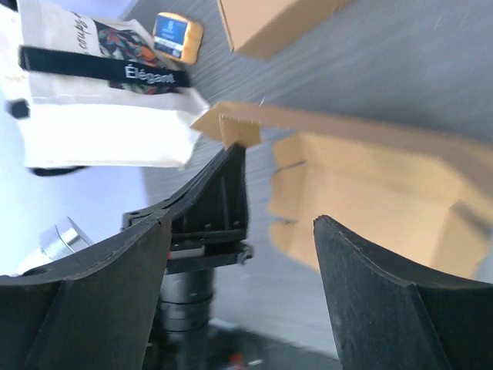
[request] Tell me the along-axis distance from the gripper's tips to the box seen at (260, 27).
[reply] That'd be 11.4 in.
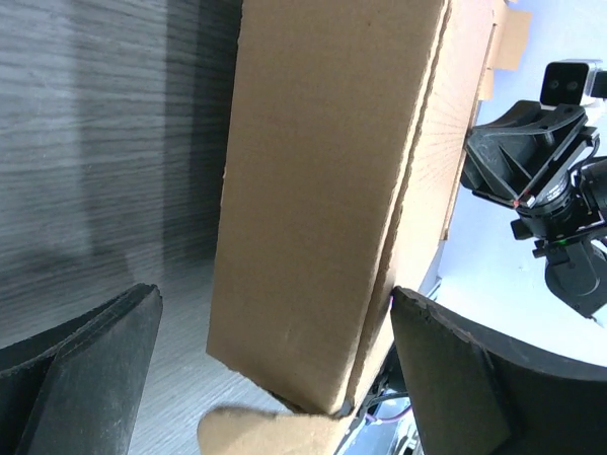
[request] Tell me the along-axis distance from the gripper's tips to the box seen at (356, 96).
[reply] That'd be 0.9 in.
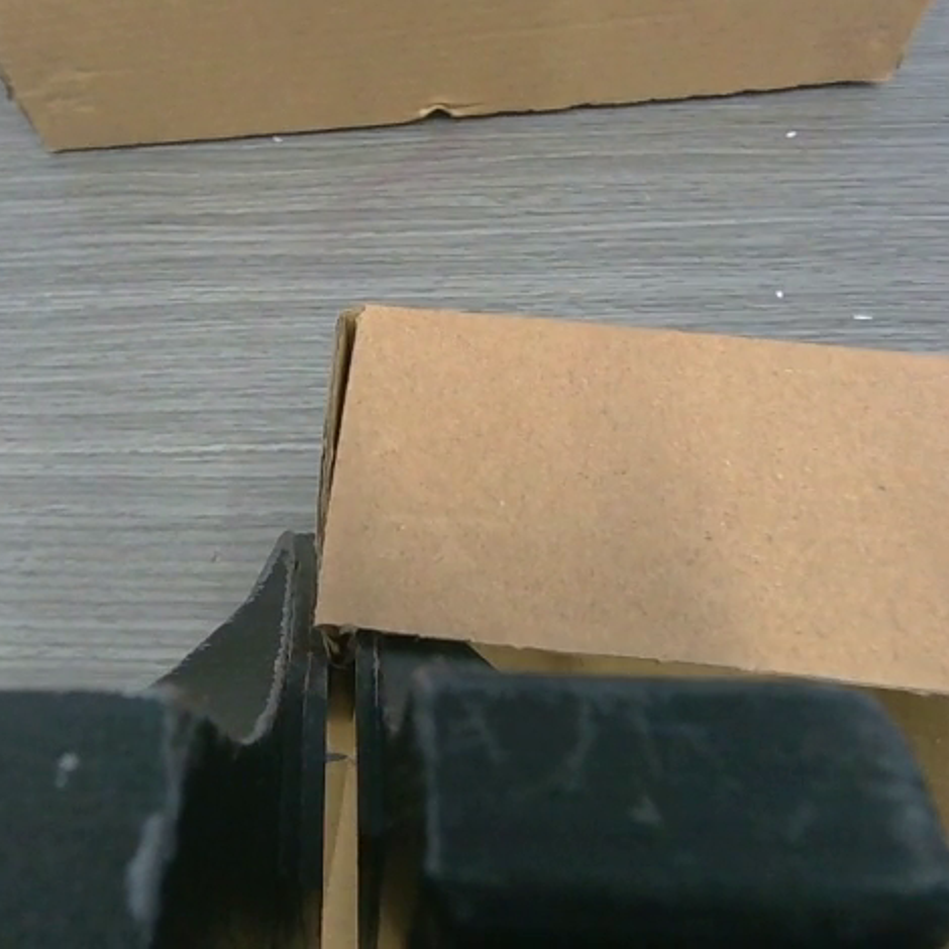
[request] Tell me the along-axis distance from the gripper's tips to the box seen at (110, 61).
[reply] That'd be 5.7 in.
